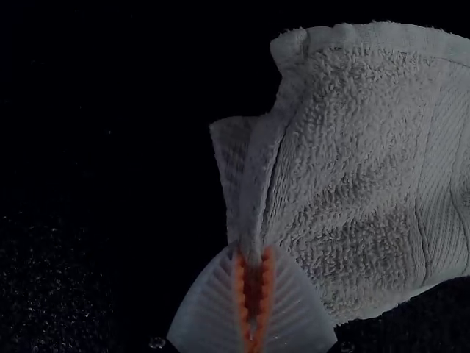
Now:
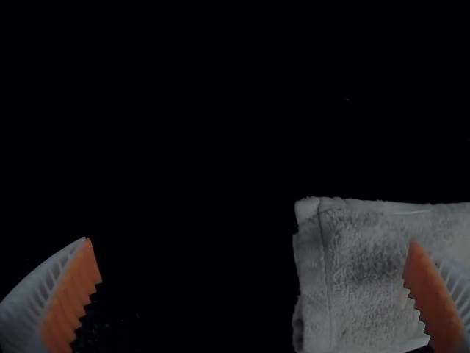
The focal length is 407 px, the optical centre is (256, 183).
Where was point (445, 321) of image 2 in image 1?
on the gripper
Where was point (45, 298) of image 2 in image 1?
on the gripper
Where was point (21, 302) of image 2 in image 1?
on the gripper
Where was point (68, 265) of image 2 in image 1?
on the gripper
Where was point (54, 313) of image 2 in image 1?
on the gripper
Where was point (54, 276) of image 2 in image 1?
on the gripper
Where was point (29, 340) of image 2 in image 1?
on the gripper
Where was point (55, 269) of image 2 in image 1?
on the gripper
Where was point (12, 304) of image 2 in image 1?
on the gripper
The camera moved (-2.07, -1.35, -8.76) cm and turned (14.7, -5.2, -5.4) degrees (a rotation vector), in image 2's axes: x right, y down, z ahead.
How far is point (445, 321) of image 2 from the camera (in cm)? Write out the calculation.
Match in image 1: it moves with the camera, so can't triangulate
Depth ≈ 9.1 cm
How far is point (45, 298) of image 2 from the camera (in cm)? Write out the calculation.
Match in image 1: it moves with the camera, so can't triangulate
Depth ≈ 8.9 cm
